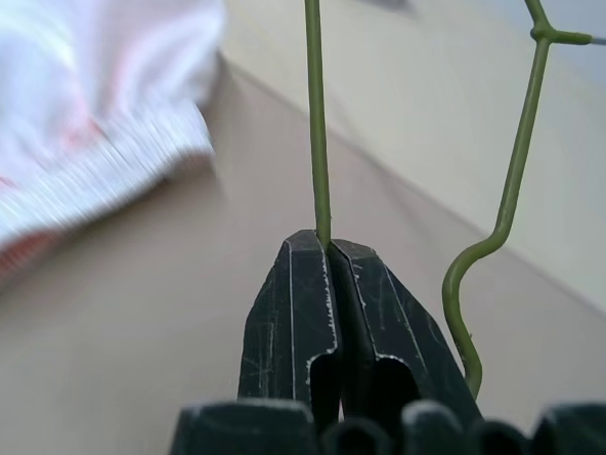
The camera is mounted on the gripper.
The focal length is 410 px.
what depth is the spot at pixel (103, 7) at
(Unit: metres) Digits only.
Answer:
0.198
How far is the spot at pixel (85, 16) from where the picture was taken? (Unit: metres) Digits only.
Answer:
0.194
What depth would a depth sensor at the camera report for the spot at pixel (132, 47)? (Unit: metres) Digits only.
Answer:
0.202
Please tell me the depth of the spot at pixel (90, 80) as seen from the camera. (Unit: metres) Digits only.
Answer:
0.186
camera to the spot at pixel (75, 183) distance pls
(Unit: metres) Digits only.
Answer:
0.171
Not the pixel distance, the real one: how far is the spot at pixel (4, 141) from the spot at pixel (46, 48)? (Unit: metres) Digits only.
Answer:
0.054
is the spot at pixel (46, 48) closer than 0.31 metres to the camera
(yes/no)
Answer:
yes
